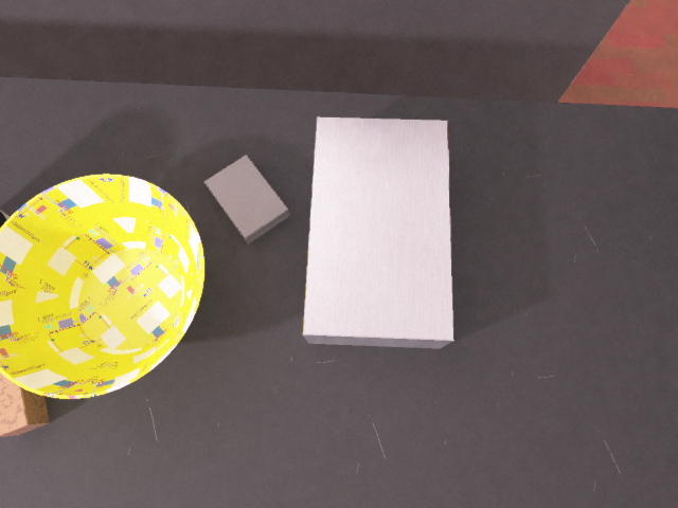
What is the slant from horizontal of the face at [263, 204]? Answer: 0 degrees.
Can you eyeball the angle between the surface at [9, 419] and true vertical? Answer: 90 degrees.
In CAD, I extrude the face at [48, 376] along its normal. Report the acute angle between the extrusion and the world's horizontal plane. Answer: 27 degrees.
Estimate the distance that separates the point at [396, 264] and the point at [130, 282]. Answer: 23 centimeters.
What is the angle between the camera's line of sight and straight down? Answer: 17 degrees.
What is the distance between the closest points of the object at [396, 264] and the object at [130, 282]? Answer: 7 centimeters.
